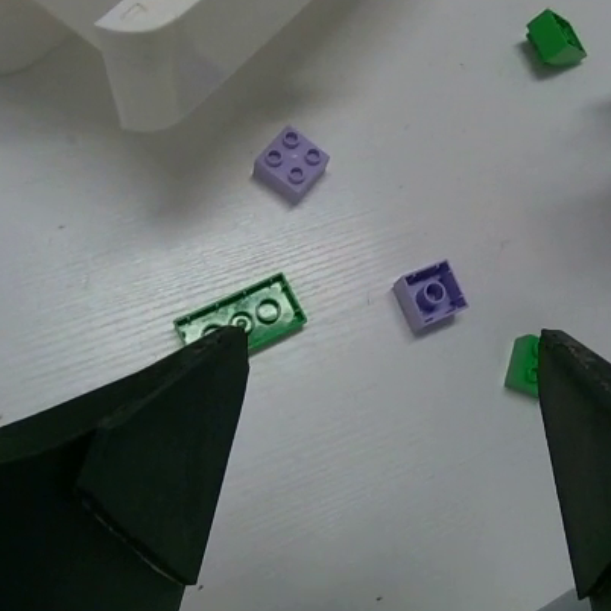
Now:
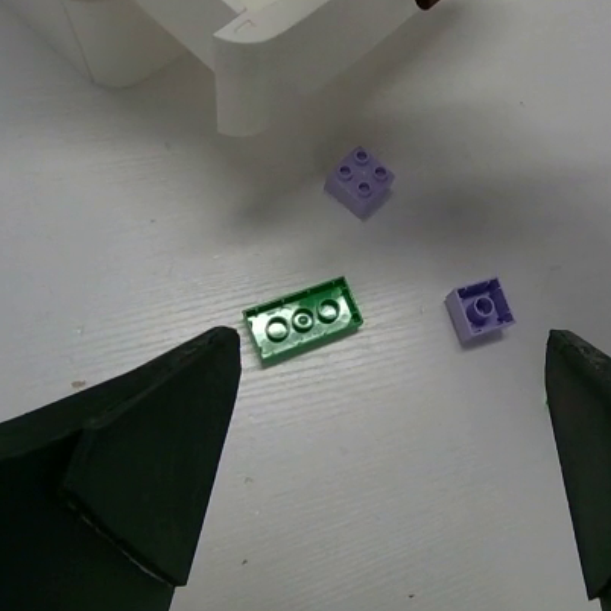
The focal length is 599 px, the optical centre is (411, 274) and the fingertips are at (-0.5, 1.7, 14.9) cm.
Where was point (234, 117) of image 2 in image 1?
[139, 112]
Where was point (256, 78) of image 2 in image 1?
[156, 67]
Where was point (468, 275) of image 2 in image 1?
[416, 260]
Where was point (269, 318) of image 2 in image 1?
[204, 325]
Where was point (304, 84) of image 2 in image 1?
[216, 68]
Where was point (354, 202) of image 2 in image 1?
[287, 189]
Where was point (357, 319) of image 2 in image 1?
[301, 318]
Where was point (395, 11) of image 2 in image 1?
out of view
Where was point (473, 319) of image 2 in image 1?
[424, 307]
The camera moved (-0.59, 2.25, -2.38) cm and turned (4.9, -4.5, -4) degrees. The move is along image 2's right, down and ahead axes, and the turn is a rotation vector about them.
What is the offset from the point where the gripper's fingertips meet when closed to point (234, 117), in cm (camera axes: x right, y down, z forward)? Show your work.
Same point in image 1: (139, 112)
Lens distortion: small
Without the rotation = (139, 112) rotated by (-4.9, 4.5, 4) degrees = (208, 154)
Disparity in y = 154 - 117 = 37 px
Pixels from centre = 154 - 274 = -120 px
Depth = (focal length * move down - pixels from centre * move ahead) / disparity = (599 * 2.25 - (-120) * (-2.38)) / 37 = (1347.75 - 285.6) / 37 = 1062.15 / 37 = 28.7 cm
Right of the camera = (x - centre x) * depth / focal length = (234 - 411) * 28.7 / 599 = -8.5 cm
Down from the camera = (y - centre y) * depth / focal length = (117 - 274) * 28.7 / 599 = -7.5 cm
Offset = (right, down, depth) - fingertips = (-8.5, -7.5, 28.7) - (-0.5, 1.7, 14.9) = (-8.0, -9.2, 13.8) cm
Is that point where the fingertips would close? no
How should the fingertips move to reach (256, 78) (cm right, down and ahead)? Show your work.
Same point in image 1: (156, 67)
Lens distortion: small
Without the rotation = (156, 67) rotated by (-4.9, 4.5, 4) degrees = (228, 113)
Disparity in y = 113 - 78 = 35 px
Pixels from centre = 113 - 274 = -161 px
Depth = (focal length * move down - pixels from centre * move ahead) / disparity = (599 * 2.25 - (-161) * (-2.38)) / 35 = (1347.75 - 383.18) / 35 = 964.57 / 35 = 27.6 cm
Right of the camera = (x - centre x) * depth / focal length = (256 - 411) * 27.6 / 599 = -7.1 cm
Down from the camera = (y - centre y) * depth / focal length = (78 - 274) * 27.6 / 599 = -9.0 cm
Offset = (right, down, depth) - fingertips = (-7.1, -9.0, 27.6) - (-0.5, 1.7, 14.9) = (-6.6, -10.7, 12.7) cm
Is that point where the fingertips would close? no
